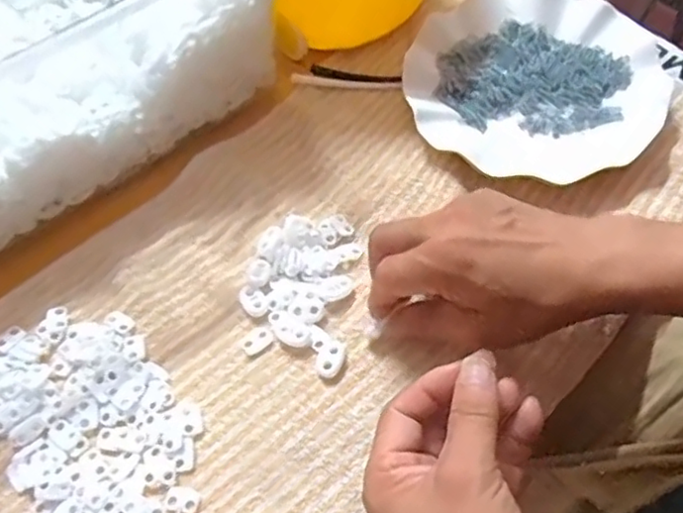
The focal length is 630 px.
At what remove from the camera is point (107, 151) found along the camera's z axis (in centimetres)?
41.6

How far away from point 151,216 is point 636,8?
120.8 centimetres

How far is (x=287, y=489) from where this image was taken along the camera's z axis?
34.4 cm

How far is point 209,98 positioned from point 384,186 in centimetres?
13.5

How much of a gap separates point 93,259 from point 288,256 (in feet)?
0.442

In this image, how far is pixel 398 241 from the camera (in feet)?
1.136

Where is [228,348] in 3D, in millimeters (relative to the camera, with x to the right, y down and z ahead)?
(-70, 56, 388)

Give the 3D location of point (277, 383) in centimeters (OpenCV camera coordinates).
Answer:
(-3.8, 7.6, 37.6)

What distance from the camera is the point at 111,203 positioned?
49.9 centimetres

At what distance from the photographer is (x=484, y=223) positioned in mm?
325

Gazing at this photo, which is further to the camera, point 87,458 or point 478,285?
point 87,458

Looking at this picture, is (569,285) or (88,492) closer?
(569,285)

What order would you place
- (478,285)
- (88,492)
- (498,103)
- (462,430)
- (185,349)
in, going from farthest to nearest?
1. (498,103)
2. (185,349)
3. (88,492)
4. (478,285)
5. (462,430)

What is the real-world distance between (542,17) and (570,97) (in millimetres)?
81

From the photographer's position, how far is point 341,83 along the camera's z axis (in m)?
0.487

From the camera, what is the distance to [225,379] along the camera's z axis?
1.241ft

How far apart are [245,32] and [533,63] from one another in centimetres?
21.5

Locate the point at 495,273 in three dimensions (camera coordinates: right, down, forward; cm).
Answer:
(7.7, 0.9, 31.2)

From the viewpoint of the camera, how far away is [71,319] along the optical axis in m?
0.405

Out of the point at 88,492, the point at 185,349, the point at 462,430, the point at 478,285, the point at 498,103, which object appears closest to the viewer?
the point at 462,430

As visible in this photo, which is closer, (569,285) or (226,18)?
(569,285)

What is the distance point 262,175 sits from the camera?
44.5cm

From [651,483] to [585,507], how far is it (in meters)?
0.042
